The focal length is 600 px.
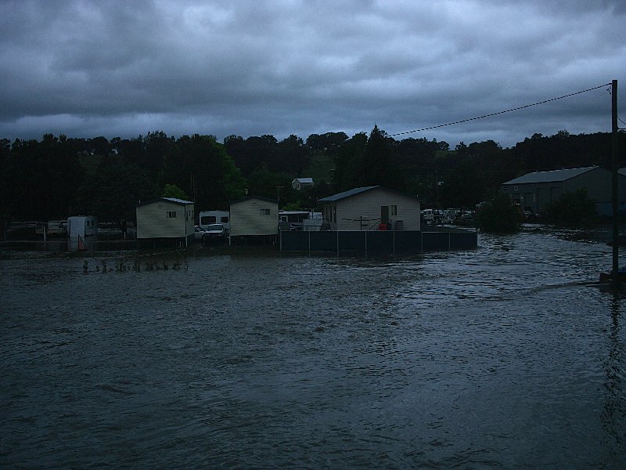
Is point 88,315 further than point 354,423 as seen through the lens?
Yes

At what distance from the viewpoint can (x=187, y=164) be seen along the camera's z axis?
77125mm

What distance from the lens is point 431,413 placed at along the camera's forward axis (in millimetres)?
10242

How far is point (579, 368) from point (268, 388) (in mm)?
6569

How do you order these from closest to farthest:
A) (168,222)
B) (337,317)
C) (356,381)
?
1. (356,381)
2. (337,317)
3. (168,222)

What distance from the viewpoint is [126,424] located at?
9.98 metres

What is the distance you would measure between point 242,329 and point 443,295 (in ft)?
28.9

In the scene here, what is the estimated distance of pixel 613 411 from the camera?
33.1ft

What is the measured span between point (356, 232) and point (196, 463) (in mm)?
32835

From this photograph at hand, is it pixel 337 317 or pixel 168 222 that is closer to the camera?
pixel 337 317

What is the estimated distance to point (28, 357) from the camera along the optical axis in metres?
14.3

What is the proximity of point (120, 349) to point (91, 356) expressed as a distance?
2.41 feet

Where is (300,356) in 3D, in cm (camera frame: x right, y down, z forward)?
(-30, 283, 1403)

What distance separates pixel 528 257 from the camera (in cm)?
3638

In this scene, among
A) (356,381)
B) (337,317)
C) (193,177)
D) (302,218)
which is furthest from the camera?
(193,177)

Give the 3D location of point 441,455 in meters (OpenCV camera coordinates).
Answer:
(1.86, 3.18, 8.64)

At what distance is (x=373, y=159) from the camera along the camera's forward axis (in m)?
68.2

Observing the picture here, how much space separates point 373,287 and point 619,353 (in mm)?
11964

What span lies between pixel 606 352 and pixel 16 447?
1222 cm

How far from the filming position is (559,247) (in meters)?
42.0

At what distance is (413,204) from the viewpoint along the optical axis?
46.6 metres

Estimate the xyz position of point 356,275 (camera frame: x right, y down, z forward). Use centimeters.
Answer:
(208, 193, 2872)
